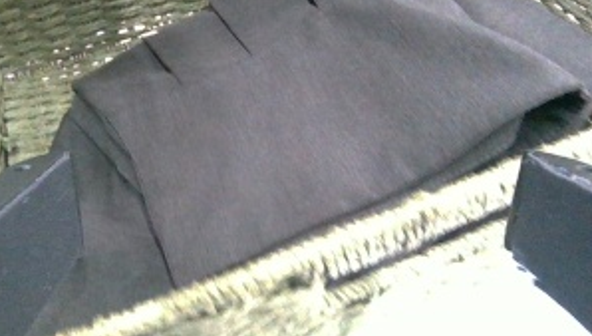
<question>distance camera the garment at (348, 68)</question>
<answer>Around 22.6 cm.</answer>
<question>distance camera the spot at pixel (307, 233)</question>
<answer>Around 17.5 cm.</answer>
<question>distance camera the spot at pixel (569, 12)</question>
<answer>Around 28.2 cm.</answer>
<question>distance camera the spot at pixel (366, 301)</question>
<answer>Around 16.5 cm.</answer>
